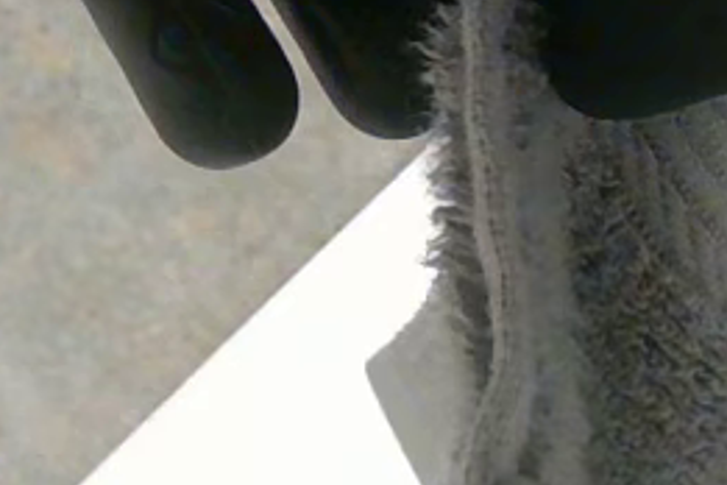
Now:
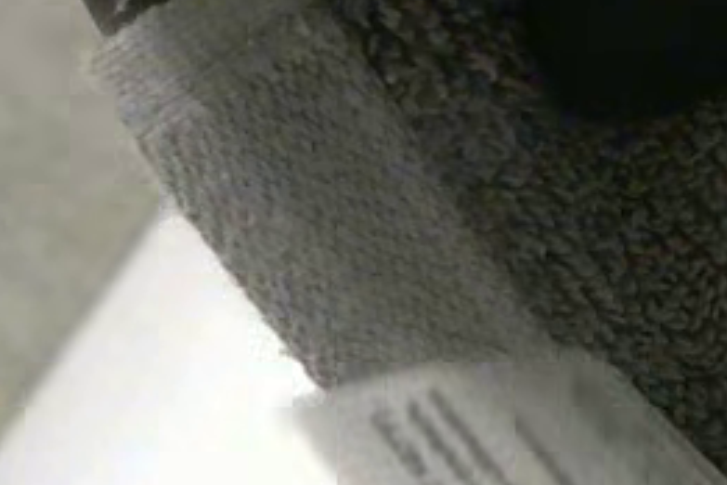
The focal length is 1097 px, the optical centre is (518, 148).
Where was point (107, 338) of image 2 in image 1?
[125, 476]
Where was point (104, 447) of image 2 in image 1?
out of view
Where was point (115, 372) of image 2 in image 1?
out of view
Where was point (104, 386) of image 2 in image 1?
out of view
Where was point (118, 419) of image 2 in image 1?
out of view
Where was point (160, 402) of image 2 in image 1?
out of view
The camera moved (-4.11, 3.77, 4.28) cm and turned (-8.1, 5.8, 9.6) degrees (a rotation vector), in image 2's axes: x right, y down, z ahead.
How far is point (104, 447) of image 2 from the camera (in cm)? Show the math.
In image 1: out of view, so can't triangulate
Depth ≈ 48.2 cm
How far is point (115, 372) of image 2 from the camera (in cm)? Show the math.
In image 1: out of view, so can't triangulate
Depth ≈ 52.3 cm
